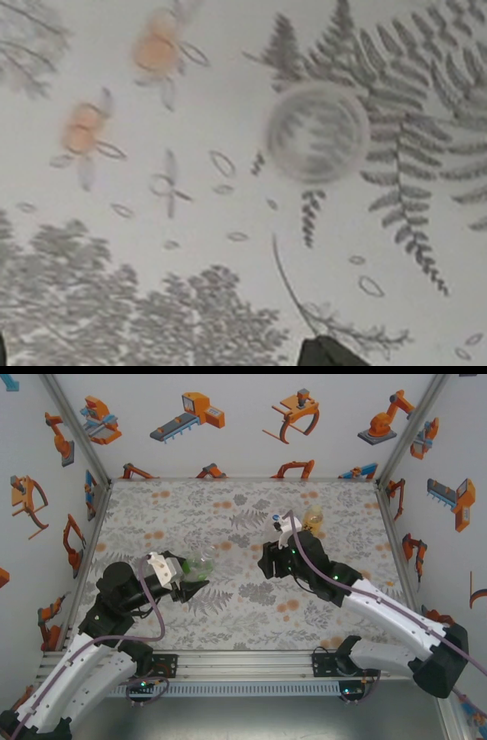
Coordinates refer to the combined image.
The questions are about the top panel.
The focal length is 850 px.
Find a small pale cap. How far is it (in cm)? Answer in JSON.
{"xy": [316, 132], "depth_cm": 26.1}
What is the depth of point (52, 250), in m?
0.28
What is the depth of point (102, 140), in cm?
27.6
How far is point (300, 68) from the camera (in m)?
0.26
